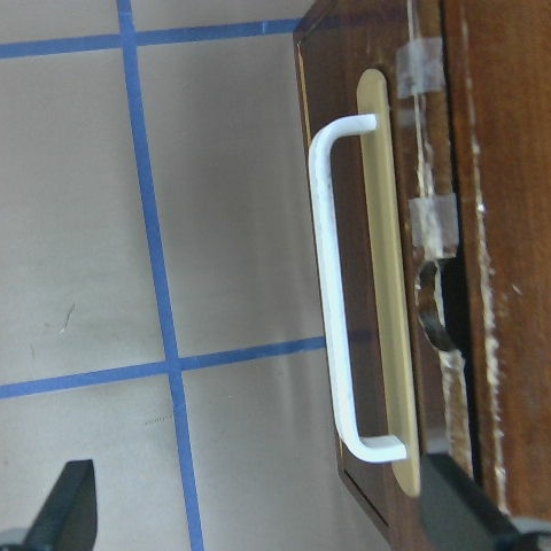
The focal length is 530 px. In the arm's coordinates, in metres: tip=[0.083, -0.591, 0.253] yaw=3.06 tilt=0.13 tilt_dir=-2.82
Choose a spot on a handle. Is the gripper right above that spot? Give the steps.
Handle: pixel (387, 448)
Spot straight below the gripper: (193, 333)
Error right in the image ≈ 0.081 m
Error up in the image ≈ -0.033 m
Image right, in the arm's axes = (cos(yaw), sin(yaw)) = (cos(3.06), sin(3.06)) = (-0.997, 0.082)
Image up, in the arm's axes = (-sin(yaw), cos(yaw)) = (-0.082, -0.997)
Move = error right · image right + error up · image up = 0.081 · (-0.997, 0.082) + (-0.033) · (-0.082, -0.997) = (-0.078, 0.040) m
Target = tip + move = (0.083, -0.591) + (-0.078, 0.040) = (0.005, -0.551) m
Distance to move = √((-0.078)² + 0.040²) = 0.088 m
Lined up (within 0.02 m)? 0.088 ≥ 0.02, so no
